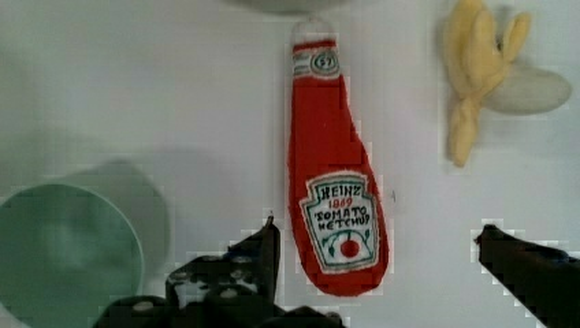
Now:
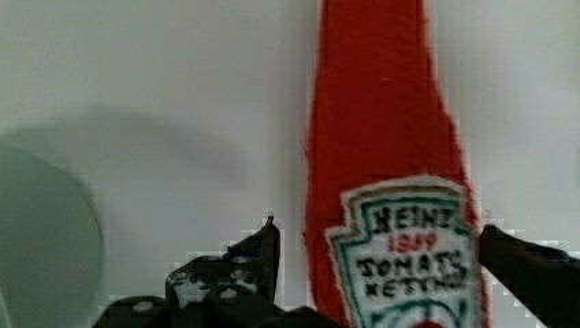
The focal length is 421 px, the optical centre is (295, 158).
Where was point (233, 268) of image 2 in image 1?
on the gripper
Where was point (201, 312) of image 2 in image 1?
on the gripper
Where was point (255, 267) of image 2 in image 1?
on the gripper
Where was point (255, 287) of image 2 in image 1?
on the gripper
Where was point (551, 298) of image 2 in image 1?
on the gripper
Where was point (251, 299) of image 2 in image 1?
on the gripper
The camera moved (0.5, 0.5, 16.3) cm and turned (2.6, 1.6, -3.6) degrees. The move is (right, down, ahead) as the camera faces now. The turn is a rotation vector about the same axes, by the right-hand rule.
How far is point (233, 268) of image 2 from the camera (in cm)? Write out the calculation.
Match in image 1: it moves with the camera, so can't triangulate
Depth: about 11.8 cm
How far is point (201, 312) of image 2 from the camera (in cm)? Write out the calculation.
Match in image 1: it moves with the camera, so can't triangulate
Depth: about 10.2 cm
